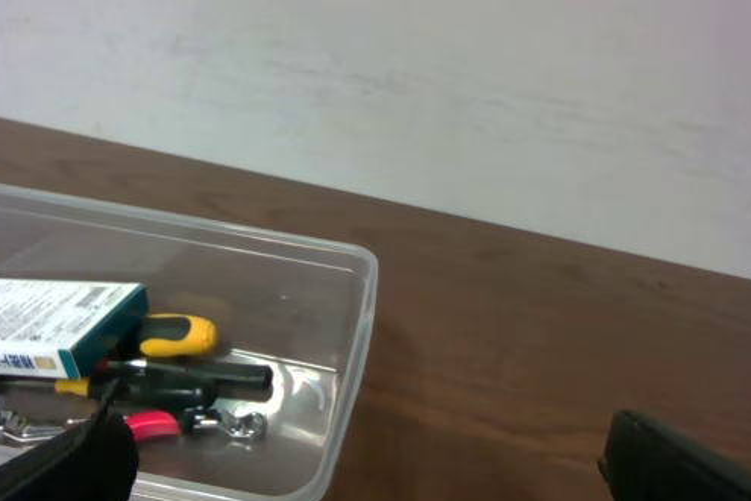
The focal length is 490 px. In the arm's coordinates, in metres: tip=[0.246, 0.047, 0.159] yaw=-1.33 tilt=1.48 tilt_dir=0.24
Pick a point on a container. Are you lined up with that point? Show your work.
Container: at (281, 286)
Spot straight below the gripper: below the picture
Error right in the picture ≈ -0.050 m
Error up in the picture ≈ 0.215 m
Picture right, in the arm's axes = (cos(yaw), sin(yaw)) = (cos(-1.33), sin(-1.33)) = (0.238, -0.971)
Picture up, in the arm's axes = (-sin(yaw), cos(yaw)) = (0.971, 0.238)
Move = error right * picture right + error up * picture up = -0.050 * (0.238, -0.971) + 0.215 * (0.971, 0.238) = (0.197, 0.100) m
Target = tip + move = (0.246, 0.047) + (0.197, 0.100) = (0.443, 0.147) m
Distance to move = sqrt(0.197^2 + 0.100^2) = 0.221 m
Lined up (within 0.02 m)? 0.221 >= 0.02, so no
